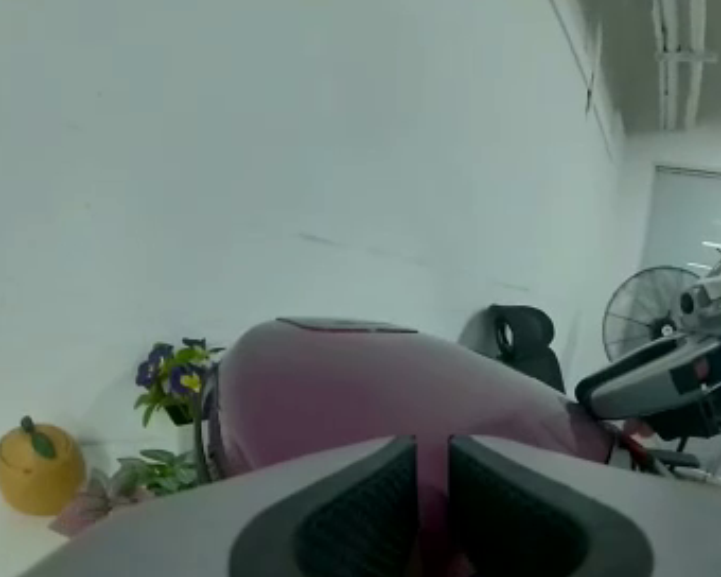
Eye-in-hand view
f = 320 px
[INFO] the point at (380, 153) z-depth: 54.1 cm
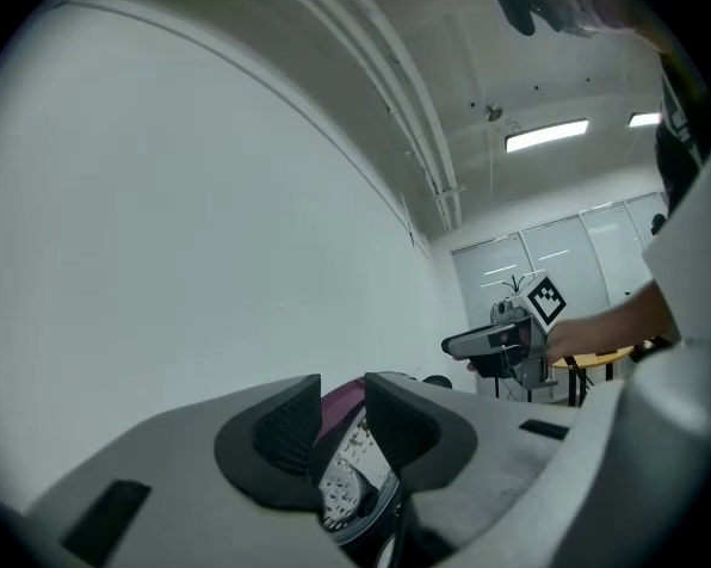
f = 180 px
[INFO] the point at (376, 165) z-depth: 143.8 cm
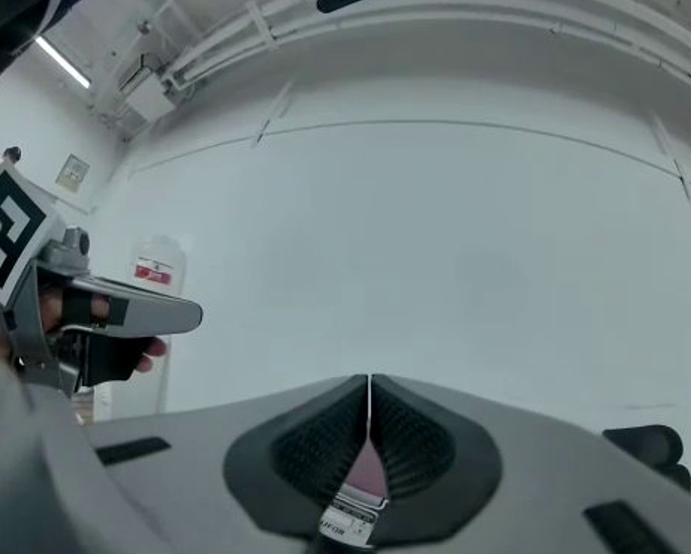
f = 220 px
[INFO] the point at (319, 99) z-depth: 121.6 cm
